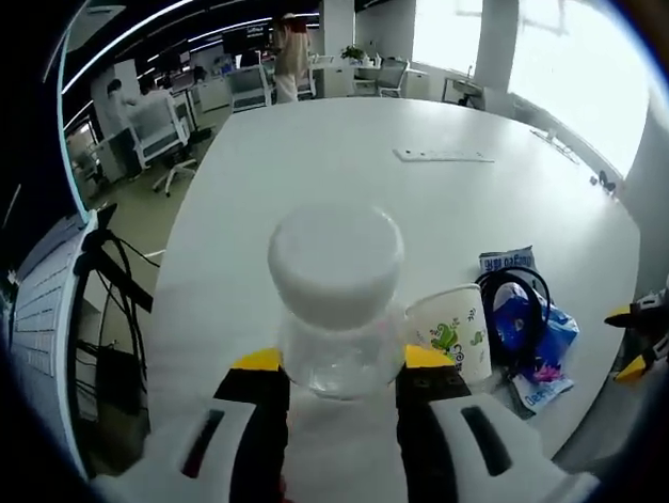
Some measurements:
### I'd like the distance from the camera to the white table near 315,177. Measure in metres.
0.376 metres from the camera.

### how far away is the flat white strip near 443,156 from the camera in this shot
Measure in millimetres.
It's roughly 440 millimetres from the lens.

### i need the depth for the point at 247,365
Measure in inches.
3.4 inches from the camera.

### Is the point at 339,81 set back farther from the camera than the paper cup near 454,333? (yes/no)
yes

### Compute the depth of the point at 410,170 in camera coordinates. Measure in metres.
The camera is 0.395 metres from the point at 410,170.

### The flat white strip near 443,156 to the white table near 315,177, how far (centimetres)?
I get 30.3 centimetres.

